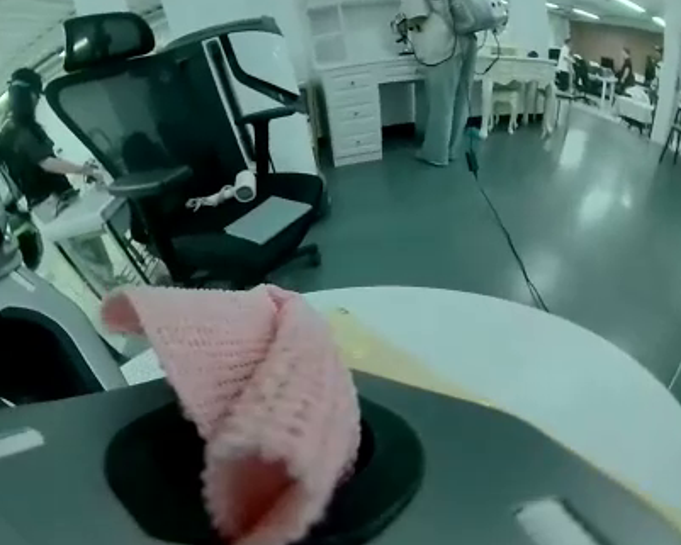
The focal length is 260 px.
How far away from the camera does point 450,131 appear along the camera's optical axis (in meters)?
1.687

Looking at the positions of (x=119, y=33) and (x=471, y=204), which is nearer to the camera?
(x=119, y=33)

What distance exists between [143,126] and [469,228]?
1.598 metres

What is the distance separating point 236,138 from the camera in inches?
37.77

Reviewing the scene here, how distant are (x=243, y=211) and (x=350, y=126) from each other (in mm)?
1448

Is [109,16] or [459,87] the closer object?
[109,16]

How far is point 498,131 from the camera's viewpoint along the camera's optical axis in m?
2.346

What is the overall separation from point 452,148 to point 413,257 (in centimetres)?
114.9

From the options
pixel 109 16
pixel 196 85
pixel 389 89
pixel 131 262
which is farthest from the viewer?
pixel 389 89

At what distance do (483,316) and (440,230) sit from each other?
1.283m

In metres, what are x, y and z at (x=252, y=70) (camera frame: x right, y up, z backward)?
(-0.330, 0.848, -0.824)

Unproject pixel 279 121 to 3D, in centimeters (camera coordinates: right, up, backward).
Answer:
(-26.1, 71.0, -104.8)

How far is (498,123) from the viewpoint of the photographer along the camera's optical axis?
249.5 centimetres

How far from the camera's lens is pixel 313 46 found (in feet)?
5.272

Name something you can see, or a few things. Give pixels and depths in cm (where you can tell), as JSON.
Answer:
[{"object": "person", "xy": [442, 43], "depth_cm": 123.8}, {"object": "cloth", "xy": [258, 408]}, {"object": "black office chair", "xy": [187, 170], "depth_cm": 37.6}]

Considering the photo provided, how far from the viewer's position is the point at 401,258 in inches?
49.89

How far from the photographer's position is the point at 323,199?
141.8cm

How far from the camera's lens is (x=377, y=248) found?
4.337 ft
